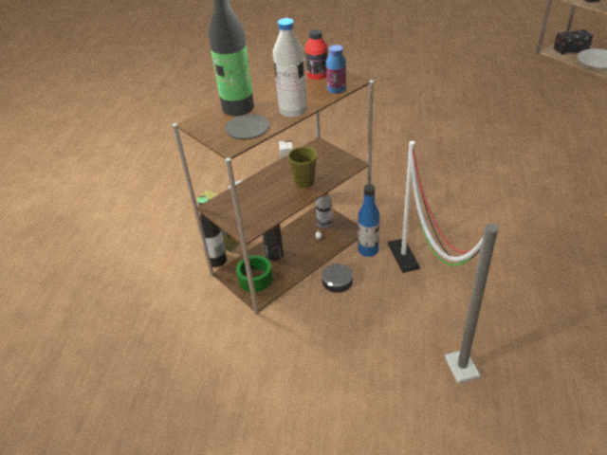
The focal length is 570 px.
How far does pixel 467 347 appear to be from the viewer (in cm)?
127.6

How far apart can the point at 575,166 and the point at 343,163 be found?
859mm

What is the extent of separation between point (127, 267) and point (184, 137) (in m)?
0.68

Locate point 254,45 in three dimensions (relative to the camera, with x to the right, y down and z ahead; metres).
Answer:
(-0.236, -0.880, 2.750)

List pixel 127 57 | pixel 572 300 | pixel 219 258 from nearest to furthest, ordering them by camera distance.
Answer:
pixel 572 300, pixel 219 258, pixel 127 57

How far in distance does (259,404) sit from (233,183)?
0.51 metres

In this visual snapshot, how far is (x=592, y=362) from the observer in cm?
133.9

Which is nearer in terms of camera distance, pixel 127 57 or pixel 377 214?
pixel 377 214

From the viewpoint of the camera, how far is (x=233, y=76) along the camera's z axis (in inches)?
48.77

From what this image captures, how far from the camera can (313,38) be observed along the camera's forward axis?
135.1 centimetres

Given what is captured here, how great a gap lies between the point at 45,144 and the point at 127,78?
553mm

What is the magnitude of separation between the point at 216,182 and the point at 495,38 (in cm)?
154.7

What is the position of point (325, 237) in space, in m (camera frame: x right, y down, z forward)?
(0.067, 0.030, 1.708)

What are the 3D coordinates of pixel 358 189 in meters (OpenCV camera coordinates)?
(0.180, -0.126, 1.877)

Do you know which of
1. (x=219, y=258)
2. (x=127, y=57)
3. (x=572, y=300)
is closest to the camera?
(x=572, y=300)

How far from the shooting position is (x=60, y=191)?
1.97 meters

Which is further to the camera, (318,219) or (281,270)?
(318,219)

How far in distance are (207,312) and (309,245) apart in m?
0.36

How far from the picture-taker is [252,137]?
1230 millimetres

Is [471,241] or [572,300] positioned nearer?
[572,300]

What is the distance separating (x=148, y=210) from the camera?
1862 mm

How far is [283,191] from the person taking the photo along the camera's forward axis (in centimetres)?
148.8

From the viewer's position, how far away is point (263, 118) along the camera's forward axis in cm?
128.4
